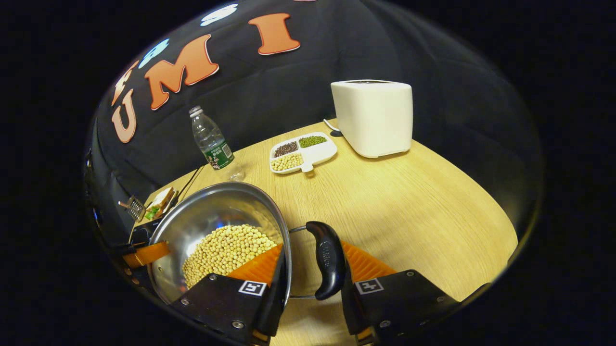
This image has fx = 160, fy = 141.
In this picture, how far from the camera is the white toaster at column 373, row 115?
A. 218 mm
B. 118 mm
A
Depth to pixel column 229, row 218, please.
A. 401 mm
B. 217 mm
B
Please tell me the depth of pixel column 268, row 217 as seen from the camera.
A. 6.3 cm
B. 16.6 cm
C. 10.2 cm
B
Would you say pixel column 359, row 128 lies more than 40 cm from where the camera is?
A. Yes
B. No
B
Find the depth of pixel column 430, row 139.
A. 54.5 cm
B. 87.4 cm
A
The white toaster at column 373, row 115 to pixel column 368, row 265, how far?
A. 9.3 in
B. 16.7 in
A
